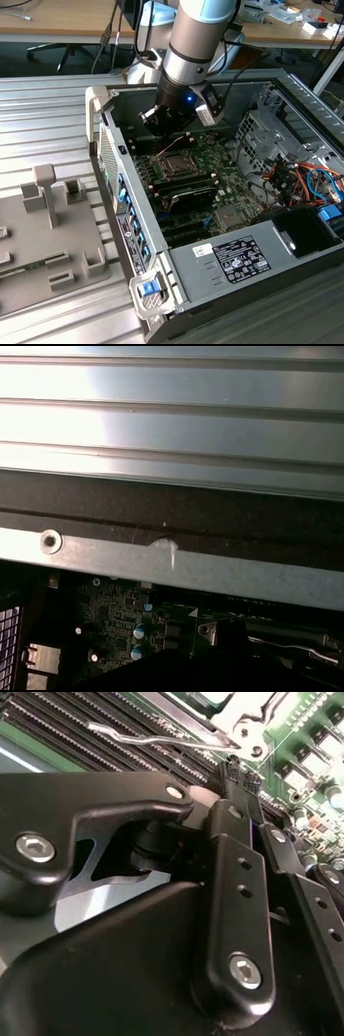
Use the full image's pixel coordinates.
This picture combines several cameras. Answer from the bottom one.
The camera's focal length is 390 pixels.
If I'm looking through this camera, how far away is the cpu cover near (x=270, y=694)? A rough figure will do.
15 cm.
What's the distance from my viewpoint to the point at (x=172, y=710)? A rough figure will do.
17 cm.
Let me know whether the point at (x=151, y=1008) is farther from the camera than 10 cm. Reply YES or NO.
NO.
